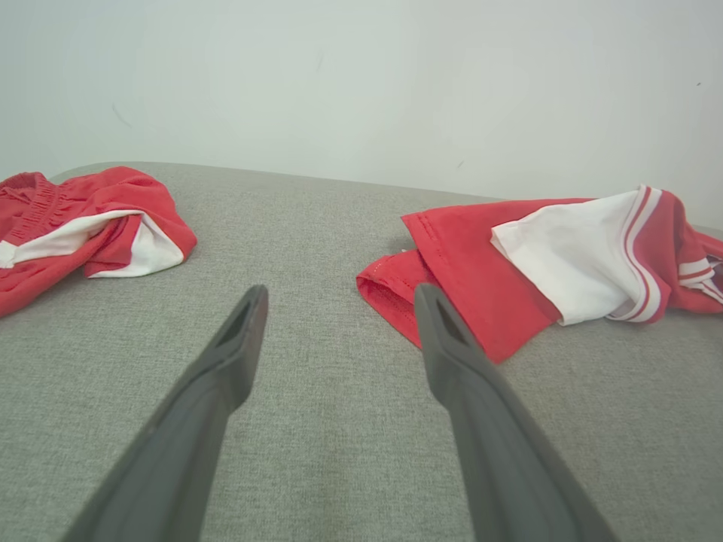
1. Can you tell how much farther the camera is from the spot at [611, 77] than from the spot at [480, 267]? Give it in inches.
Approx. 13.6 in
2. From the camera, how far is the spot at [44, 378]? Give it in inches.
Approx. 7.3 in
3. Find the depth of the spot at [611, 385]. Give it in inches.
Approx. 9.8 in
